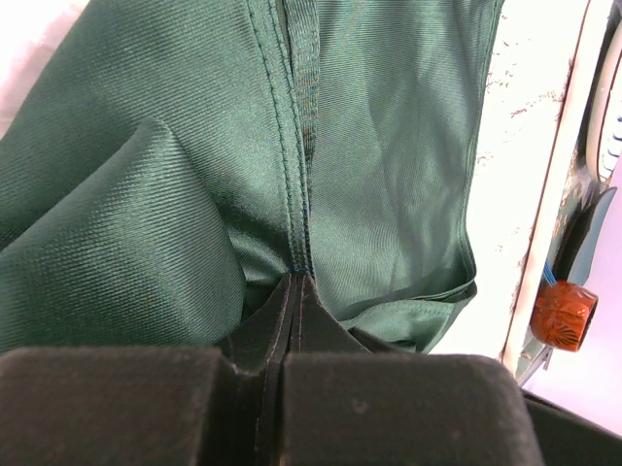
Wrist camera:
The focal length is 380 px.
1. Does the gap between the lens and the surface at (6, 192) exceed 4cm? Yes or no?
yes
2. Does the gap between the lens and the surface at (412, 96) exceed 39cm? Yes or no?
no
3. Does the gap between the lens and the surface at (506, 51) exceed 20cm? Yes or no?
yes
